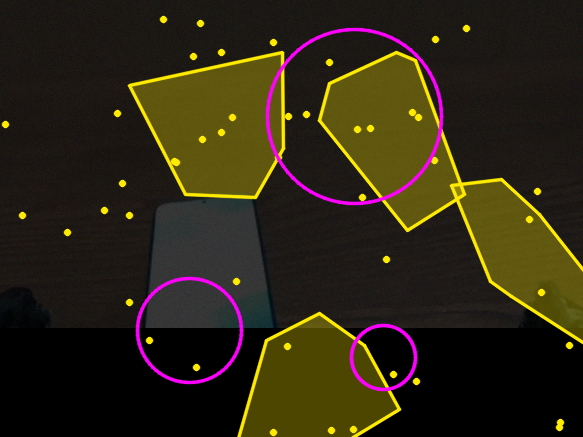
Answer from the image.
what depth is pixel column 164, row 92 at Roughly 568 millimeters.
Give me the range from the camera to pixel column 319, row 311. Roughly 309 millimeters from the viewpoint.
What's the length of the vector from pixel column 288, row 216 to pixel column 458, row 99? I get 260 millimeters.
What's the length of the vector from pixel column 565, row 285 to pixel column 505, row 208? They're about 78 millimeters apart.
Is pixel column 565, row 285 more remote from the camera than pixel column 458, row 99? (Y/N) N
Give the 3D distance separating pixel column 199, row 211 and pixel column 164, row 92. Approximately 238 millimeters.
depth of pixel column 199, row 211 About 373 millimeters.
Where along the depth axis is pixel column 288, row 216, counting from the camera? Around 383 millimeters.
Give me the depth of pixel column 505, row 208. Roughly 385 millimeters.
